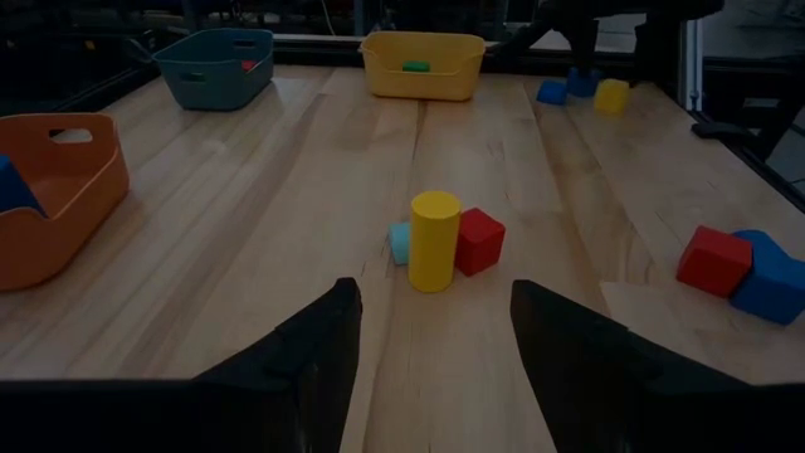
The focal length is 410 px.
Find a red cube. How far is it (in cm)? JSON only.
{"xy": [479, 242], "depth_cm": 25.5}
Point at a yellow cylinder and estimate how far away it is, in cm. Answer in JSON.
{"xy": [433, 239], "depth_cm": 23.4}
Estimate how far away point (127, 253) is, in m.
0.29
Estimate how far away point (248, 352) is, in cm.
6.6
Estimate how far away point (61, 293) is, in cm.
25.6
